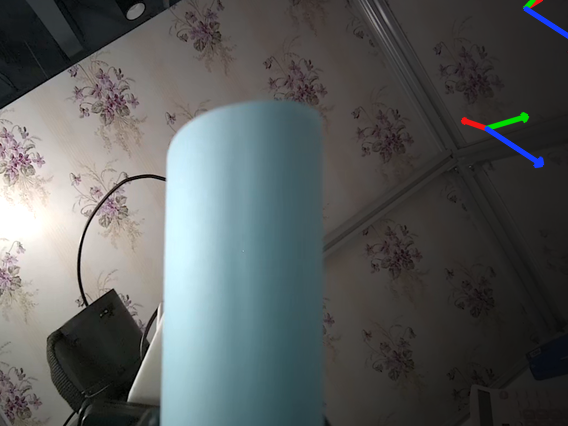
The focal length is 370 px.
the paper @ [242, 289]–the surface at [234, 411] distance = 0.8 inches
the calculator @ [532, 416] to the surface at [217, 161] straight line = 30.7 inches
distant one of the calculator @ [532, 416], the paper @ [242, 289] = The calculator
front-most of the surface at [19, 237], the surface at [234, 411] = The surface at [234, 411]
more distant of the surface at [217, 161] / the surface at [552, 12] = The surface at [552, 12]
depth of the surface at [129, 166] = 27.1 inches
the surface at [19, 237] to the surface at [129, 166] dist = 9.6 inches
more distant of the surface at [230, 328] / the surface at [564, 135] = The surface at [564, 135]
